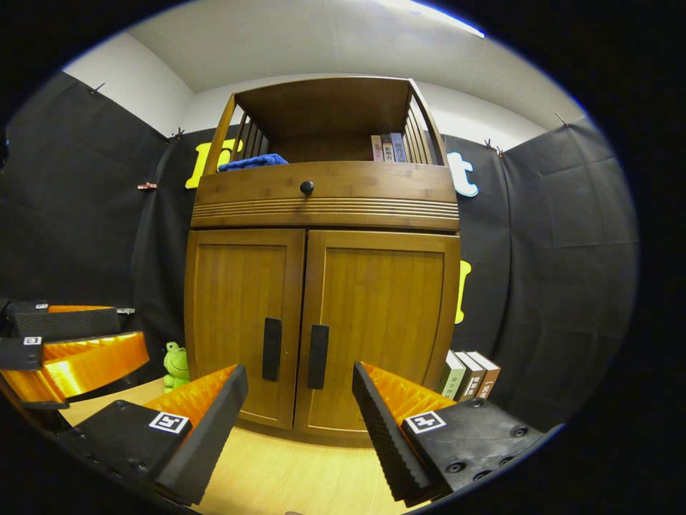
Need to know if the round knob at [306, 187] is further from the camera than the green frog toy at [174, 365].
No.
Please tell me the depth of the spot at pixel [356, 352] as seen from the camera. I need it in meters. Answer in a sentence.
It's 0.379 m away.
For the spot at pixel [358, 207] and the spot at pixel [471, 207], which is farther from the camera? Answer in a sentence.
That would be the spot at pixel [471, 207].
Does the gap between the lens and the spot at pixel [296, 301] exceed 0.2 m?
Yes.
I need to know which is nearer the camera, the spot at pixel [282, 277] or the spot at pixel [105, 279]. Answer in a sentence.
That would be the spot at pixel [282, 277].
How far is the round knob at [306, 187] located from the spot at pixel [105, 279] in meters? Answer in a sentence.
It's about 0.924 m.
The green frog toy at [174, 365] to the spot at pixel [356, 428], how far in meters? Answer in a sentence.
I'd say 0.537 m.
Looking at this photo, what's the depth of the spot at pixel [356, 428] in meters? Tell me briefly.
Roughly 0.362 m from the viewpoint.
